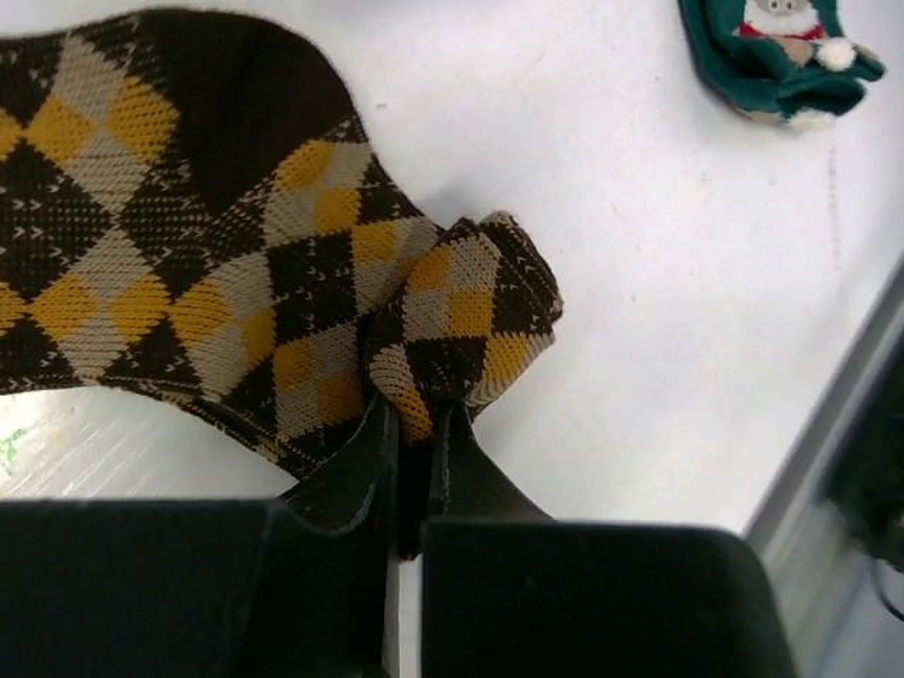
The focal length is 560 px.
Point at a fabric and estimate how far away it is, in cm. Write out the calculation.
Location: (215, 253)
Edges: (280, 28), (280, 465)
Apparent size = 465 - 28 = 437 px
Real size ≈ 11.2 cm
Distance = focal length × real size / apparent size = 560 × 11.2 / 437 = 14.4 cm
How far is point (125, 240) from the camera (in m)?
0.124
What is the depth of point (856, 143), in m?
0.264
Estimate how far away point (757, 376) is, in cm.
23.3
